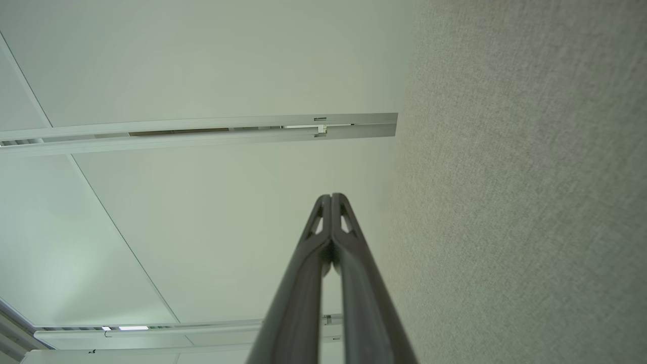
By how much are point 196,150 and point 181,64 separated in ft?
0.812

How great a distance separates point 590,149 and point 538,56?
0.205 ft

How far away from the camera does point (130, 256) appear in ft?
3.229

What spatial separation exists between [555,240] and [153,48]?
0.815 m

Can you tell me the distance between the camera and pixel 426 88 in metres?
0.284

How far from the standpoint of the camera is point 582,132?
0.389 feet

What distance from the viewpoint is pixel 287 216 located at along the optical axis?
0.920m

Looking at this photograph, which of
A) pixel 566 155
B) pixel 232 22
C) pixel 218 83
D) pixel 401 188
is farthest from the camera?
pixel 218 83

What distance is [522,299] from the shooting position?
0.159 meters

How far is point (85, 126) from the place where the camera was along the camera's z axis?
0.701m

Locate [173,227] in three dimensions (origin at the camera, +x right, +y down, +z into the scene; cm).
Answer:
(-56.4, 17.6, 92.8)

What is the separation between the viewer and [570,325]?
0.421ft

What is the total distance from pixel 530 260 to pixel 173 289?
1.354 metres

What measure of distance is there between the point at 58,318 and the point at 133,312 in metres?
0.455

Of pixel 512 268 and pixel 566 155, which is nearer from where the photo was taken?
pixel 566 155

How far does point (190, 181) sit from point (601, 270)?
0.914 metres

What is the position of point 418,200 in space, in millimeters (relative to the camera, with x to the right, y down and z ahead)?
(119, 24, 310)

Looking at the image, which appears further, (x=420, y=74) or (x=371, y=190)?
(x=371, y=190)

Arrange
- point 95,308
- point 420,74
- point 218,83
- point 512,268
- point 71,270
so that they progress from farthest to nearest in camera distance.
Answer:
point 95,308 > point 71,270 > point 218,83 > point 420,74 > point 512,268

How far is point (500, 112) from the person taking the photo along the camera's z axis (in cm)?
17.2

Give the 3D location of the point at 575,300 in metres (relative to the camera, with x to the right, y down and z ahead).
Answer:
(0.134, 0.063, 0.125)

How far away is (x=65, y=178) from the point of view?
2.582 feet

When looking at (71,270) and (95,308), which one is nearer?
(71,270)
